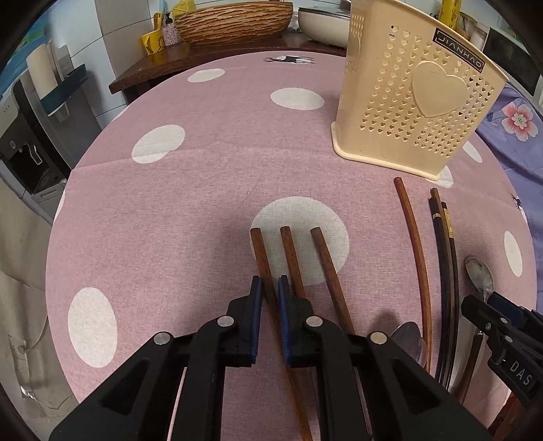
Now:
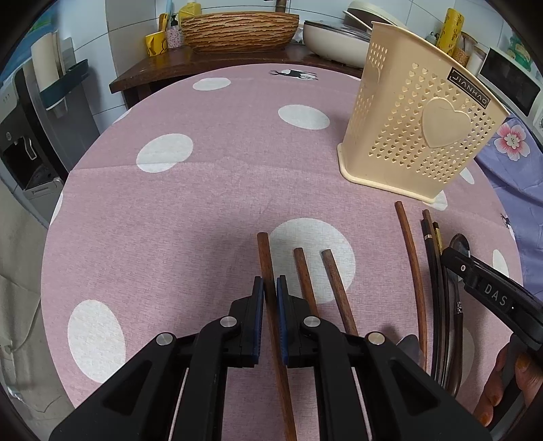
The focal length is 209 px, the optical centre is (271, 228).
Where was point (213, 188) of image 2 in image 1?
[202, 172]
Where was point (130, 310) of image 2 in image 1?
[121, 294]
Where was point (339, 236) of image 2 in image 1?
[331, 214]
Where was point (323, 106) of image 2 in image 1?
[318, 87]
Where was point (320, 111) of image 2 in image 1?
[314, 92]
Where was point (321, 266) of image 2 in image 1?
[310, 246]
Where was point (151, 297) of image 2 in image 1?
[141, 281]
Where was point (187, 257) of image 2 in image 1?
[174, 241]
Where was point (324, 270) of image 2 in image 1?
[313, 249]
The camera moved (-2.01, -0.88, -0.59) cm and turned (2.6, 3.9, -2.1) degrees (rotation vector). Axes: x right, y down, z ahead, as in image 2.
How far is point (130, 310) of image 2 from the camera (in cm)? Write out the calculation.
Same point in image 1: (121, 294)
Lens distortion: too large to triangulate
Depth ≈ 11.8 cm
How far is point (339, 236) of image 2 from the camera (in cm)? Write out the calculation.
Same point in image 1: (331, 214)
Lens distortion: small
Corrected for the turn = (331, 214) rotated by (-2.6, -3.9, 2.1) degrees = (316, 226)
Parallax in x = 316 − 339 = -23 px
Pixels from centre = 316 − 271 = 45 px
Depth = (focal length × move right − pixels from centre × move ahead) / parallax = (209 × (-2.01) − 45 × (-0.59)) / (-23) = (-420.09 − (-26.55)) / (-23) = -393.54 / (-23) = 17.1 cm
